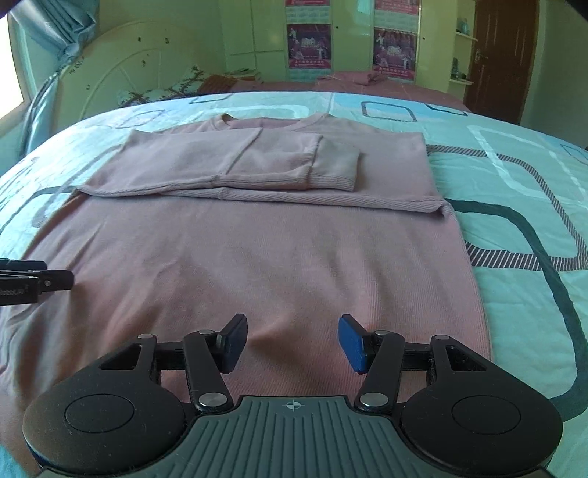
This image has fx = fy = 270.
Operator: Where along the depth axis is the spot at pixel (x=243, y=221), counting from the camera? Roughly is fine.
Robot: 0.25 meters
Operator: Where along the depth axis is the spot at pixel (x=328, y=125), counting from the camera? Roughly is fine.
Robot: 0.39 meters
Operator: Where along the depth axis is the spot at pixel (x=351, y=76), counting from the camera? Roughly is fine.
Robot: 1.47 meters
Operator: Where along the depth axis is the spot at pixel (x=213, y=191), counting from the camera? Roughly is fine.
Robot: 0.27 meters
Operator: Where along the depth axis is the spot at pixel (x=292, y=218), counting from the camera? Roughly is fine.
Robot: 0.25 meters
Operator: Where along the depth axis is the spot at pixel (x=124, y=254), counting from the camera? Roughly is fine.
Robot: 0.22 meters
